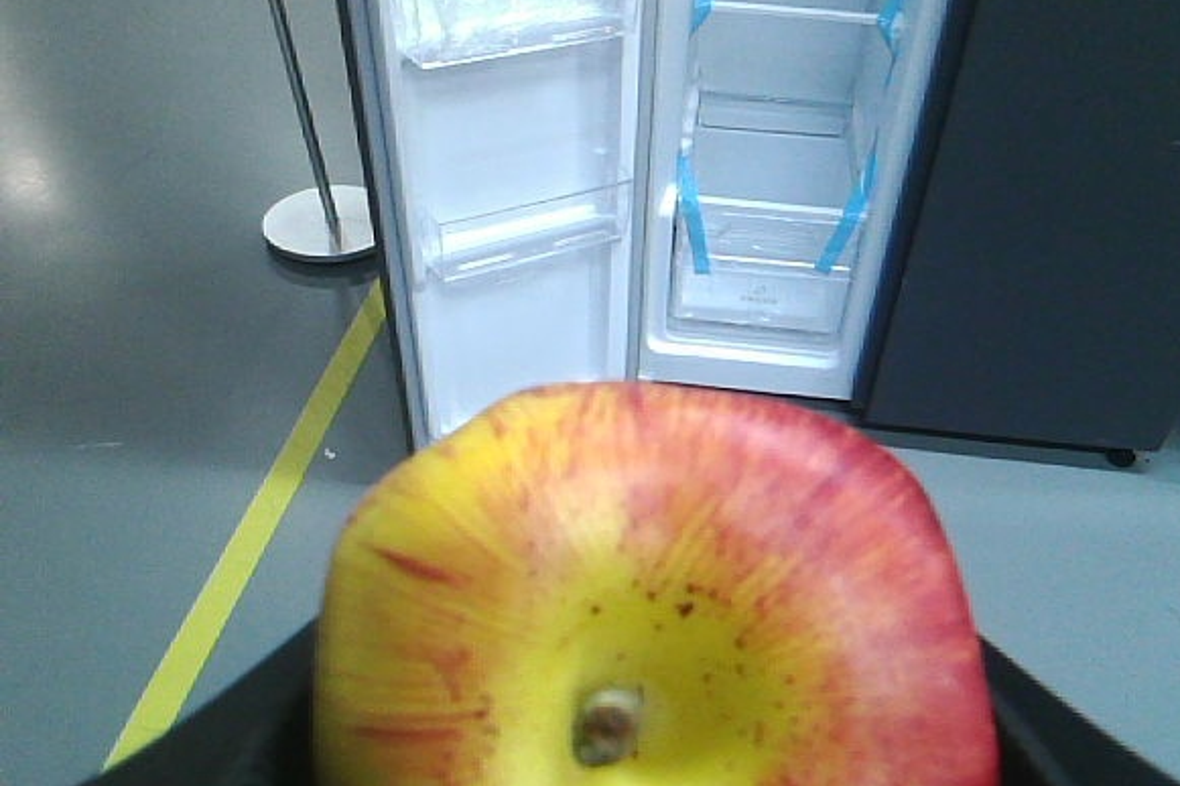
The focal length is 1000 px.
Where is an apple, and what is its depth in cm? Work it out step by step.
Position in the image: (650, 677)
Endpoints: (317, 667), (981, 667)
Apparent size = 981 - 317 = 664 px
Actual size ~ 6.1 cm
Distance = focal length * actual size / apparent size = 1000 * 6.1 / 664 = 9.2 cm
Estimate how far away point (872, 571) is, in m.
0.09
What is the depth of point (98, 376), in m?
1.73
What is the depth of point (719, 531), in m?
0.09
